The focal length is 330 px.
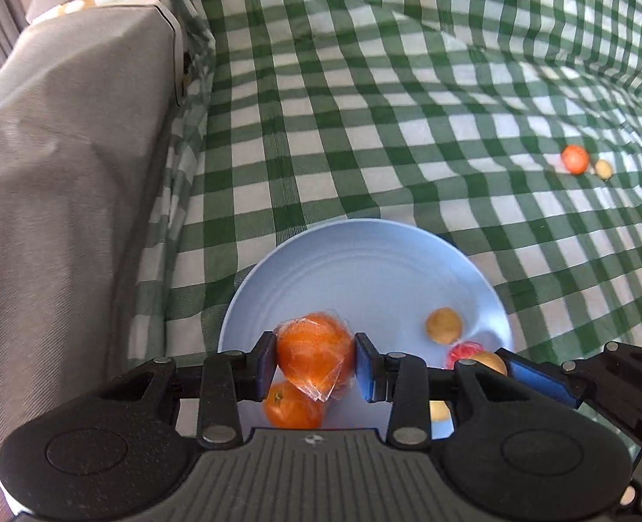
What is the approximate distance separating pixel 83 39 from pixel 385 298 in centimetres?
33.7

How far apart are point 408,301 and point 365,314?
3.3 centimetres

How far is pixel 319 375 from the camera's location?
0.128 metres

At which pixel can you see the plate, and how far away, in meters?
(361, 258), 0.237 meters

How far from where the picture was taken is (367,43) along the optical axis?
1.238ft

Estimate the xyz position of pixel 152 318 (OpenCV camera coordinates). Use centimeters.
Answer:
(-11.8, 4.1, 20.4)

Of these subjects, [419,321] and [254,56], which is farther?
[254,56]

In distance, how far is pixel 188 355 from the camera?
0.210 meters

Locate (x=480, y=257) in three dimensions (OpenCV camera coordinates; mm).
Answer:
(135, -3, 252)

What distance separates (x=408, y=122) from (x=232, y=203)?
206 mm

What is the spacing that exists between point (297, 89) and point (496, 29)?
37.5cm

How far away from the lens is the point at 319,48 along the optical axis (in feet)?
1.263

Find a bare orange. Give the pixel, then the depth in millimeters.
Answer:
(293, 406), 165 millimeters

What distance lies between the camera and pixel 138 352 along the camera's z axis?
0.190 m

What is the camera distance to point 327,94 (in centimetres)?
34.6

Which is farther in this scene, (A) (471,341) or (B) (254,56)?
(B) (254,56)

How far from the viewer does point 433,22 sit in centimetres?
37.7

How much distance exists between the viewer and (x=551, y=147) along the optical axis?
0.315 meters

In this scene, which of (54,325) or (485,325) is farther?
(485,325)
